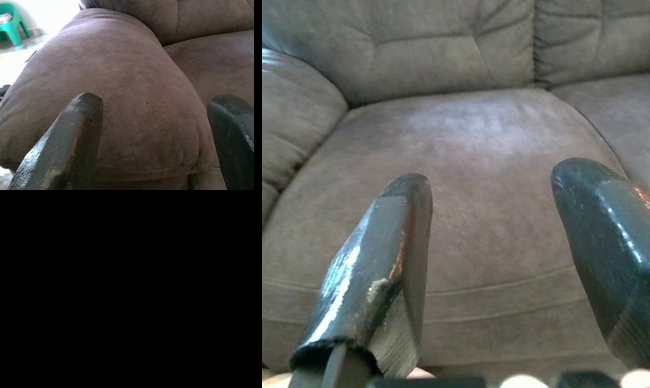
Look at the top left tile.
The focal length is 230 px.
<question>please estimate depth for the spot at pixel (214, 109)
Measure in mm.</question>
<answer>91 millimeters.</answer>
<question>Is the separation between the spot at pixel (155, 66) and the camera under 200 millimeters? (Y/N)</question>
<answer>N.</answer>
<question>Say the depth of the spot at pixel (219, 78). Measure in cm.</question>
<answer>47 centimeters.</answer>
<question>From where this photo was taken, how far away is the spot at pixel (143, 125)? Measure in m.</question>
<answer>0.24 meters.</answer>
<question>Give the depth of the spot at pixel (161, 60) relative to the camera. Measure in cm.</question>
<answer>37 centimeters.</answer>
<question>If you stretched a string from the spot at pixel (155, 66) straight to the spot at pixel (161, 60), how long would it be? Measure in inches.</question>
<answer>2 inches.</answer>
